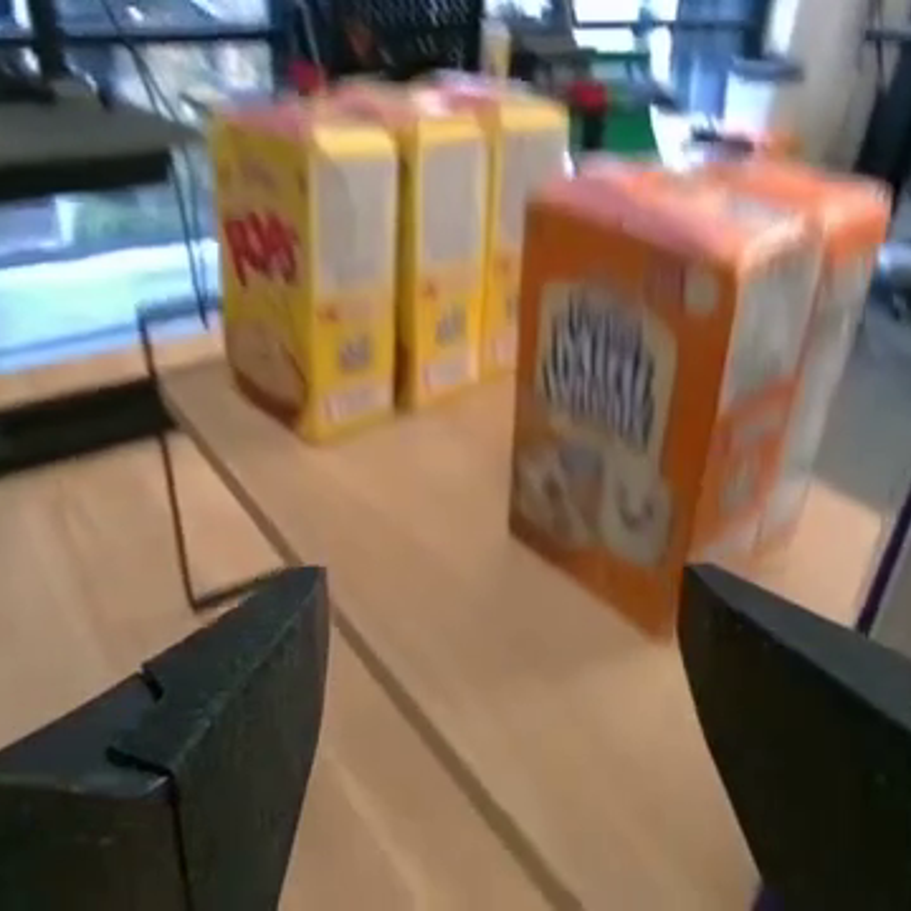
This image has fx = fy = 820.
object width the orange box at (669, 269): 8 centimeters
